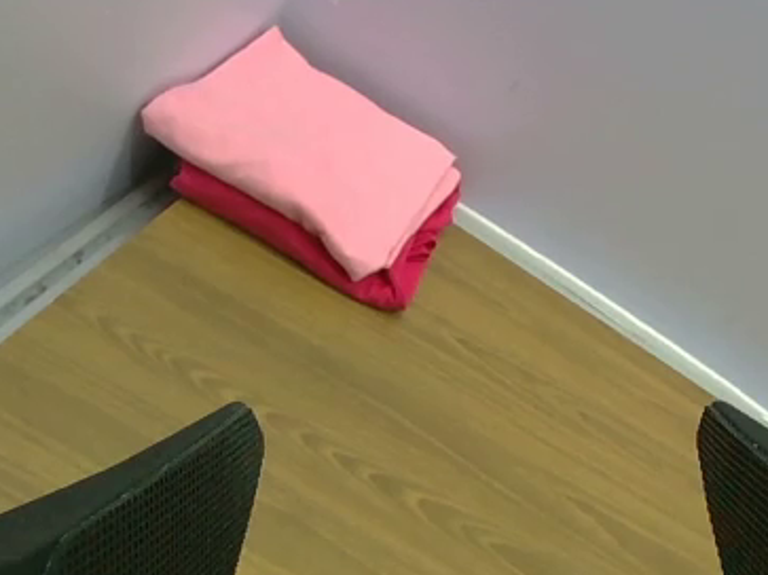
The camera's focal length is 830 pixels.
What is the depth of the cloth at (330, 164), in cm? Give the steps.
True size: about 20.4 cm
Endpoints: (206, 76), (418, 227)
Apparent size = sqrt((418 - 206)^2 + (227 - 76)^2) = 260 px
Distance from the camera = focal length * true size / apparent size = 830 * 20.4 / 260 = 65.1 cm
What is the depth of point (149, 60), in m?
0.566
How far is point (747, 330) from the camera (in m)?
0.813
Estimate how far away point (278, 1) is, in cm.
71.9
